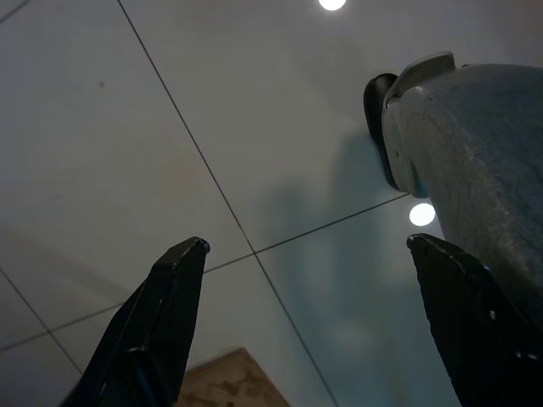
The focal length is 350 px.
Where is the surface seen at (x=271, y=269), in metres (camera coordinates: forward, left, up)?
(0.673, 0.012, -0.132)

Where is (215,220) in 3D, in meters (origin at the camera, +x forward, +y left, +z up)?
(0.649, 0.115, -0.035)

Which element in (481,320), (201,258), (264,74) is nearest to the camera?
(481,320)

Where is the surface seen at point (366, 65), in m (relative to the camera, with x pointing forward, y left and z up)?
(0.549, -0.142, 0.214)

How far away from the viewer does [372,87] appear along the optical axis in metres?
0.549

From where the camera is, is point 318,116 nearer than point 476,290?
No

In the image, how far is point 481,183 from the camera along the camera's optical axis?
0.347 ft

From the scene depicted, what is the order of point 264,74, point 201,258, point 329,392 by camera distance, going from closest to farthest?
point 201,258
point 264,74
point 329,392

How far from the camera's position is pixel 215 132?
604mm

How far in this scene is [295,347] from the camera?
0.742 m

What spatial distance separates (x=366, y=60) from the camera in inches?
21.52

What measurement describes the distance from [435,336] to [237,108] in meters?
0.543

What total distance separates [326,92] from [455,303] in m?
0.525

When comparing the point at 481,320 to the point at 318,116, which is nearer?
the point at 481,320

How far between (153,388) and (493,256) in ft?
0.301

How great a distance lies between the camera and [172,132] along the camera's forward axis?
61.1cm

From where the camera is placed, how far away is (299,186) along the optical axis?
0.618 meters

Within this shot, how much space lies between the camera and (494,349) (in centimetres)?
6.9

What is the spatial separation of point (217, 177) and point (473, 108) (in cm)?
52.8

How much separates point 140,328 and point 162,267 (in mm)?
18

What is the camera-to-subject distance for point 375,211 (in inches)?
24.45

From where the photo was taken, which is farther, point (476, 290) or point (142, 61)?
point (142, 61)

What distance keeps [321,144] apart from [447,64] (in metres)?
0.384
